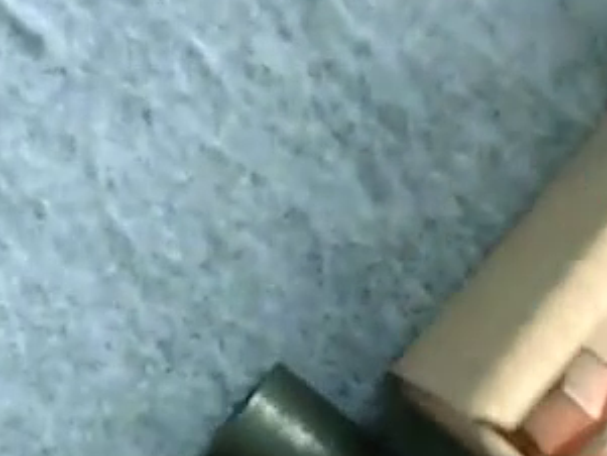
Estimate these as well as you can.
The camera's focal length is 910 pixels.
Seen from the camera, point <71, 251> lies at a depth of 0.130 m.
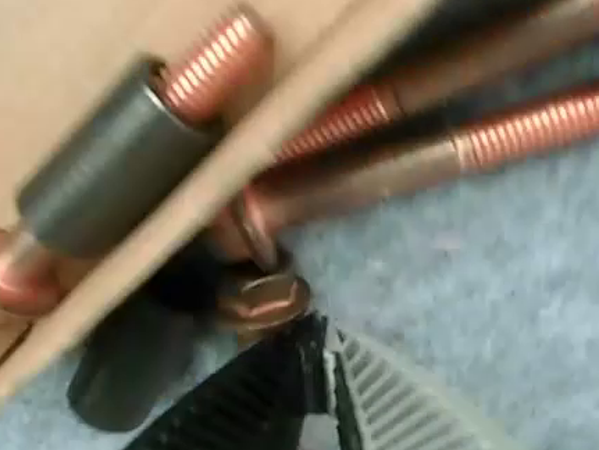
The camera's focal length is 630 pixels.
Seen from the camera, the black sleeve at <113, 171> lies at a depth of 0.108 m.
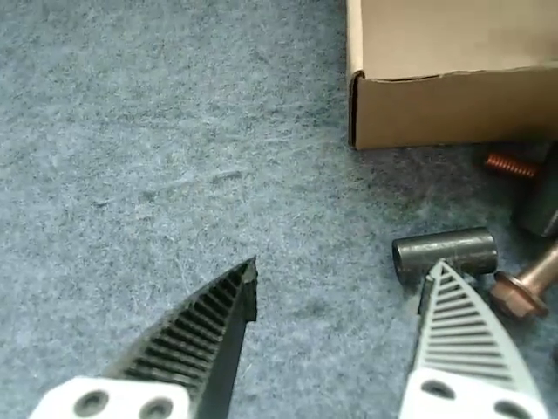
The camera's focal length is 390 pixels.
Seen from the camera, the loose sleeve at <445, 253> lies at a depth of 0.143 m.
